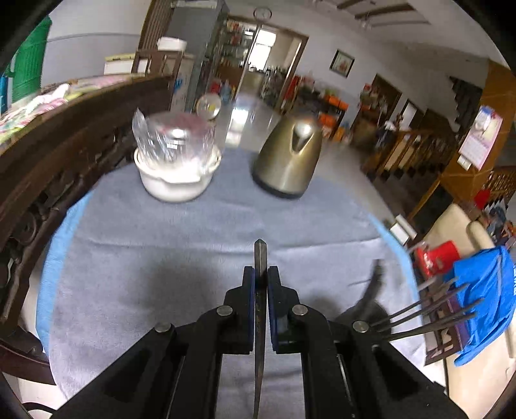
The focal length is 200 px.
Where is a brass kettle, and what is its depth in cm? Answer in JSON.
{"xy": [289, 155], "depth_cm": 41.5}
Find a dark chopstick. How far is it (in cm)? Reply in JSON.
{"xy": [260, 258], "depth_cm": 12.6}
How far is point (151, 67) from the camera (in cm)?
89.7
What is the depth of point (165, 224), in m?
0.332
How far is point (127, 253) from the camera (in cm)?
26.6
